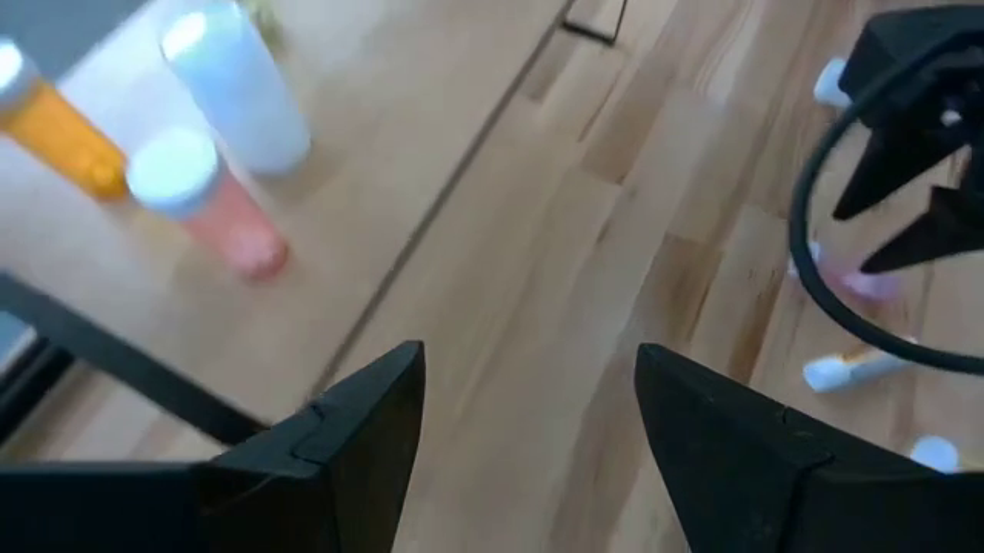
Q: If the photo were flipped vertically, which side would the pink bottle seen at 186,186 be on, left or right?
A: Left.
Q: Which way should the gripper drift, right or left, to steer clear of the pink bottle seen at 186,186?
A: Right.
